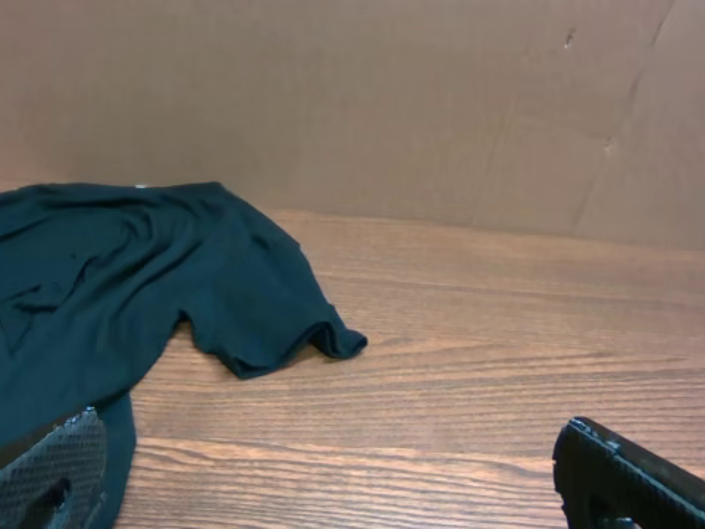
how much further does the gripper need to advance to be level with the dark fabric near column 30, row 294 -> 9.9 inches
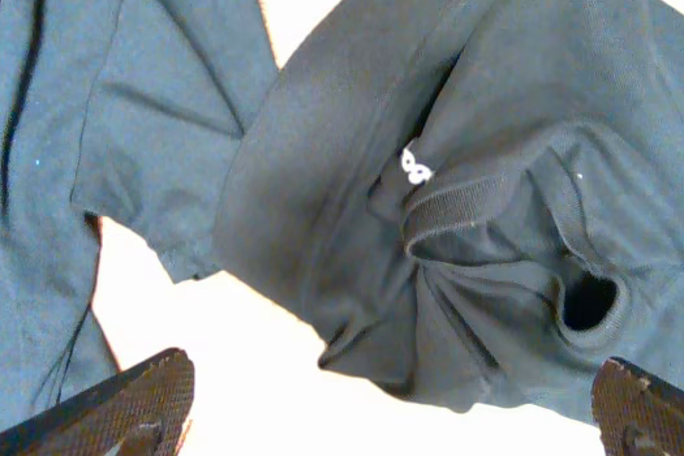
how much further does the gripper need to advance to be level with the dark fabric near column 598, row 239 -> 4.4 inches
